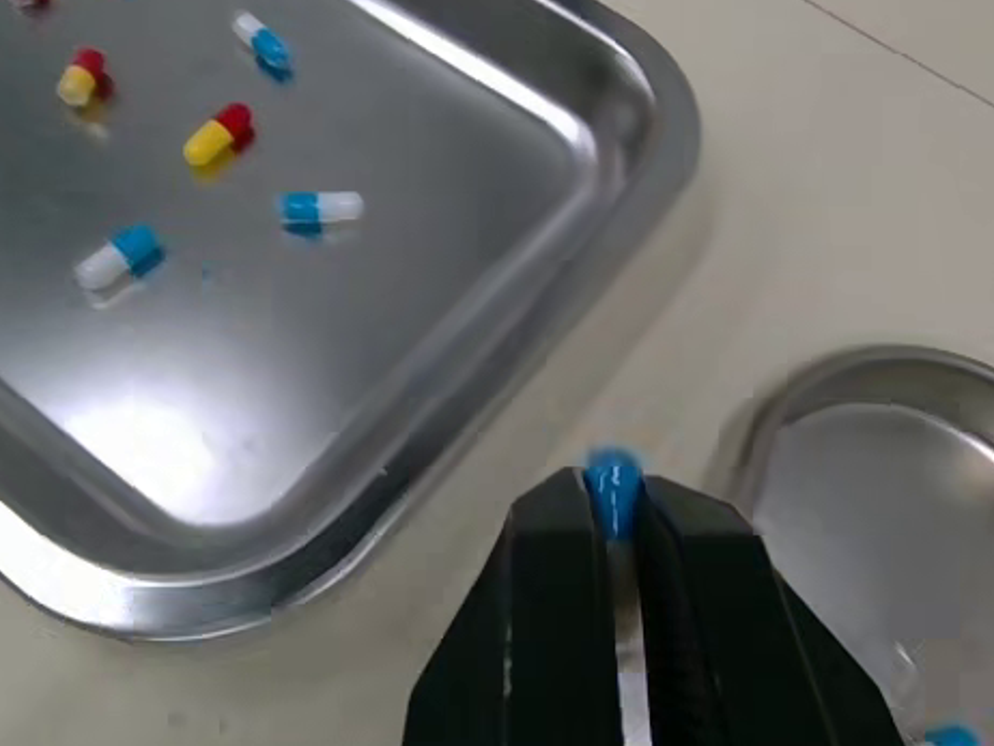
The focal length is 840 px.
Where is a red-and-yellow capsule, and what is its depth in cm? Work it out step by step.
Location: (229, 130)
Endpoints: (190, 162), (251, 114)
Span in pixels = √((251 − 190)² + (162 − 114)²) = 78 px
Actual span ≈ 2.1 cm
Depth = focal length × actual span ÷ span in pixels = 840 × 2.1 ÷ 78 = 22.6 cm
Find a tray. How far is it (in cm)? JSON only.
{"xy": [175, 458], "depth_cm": 19.0}
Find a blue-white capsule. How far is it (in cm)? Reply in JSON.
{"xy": [272, 54], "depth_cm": 23.9}
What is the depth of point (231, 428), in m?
0.195
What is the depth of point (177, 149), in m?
0.227
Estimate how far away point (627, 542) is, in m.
0.097
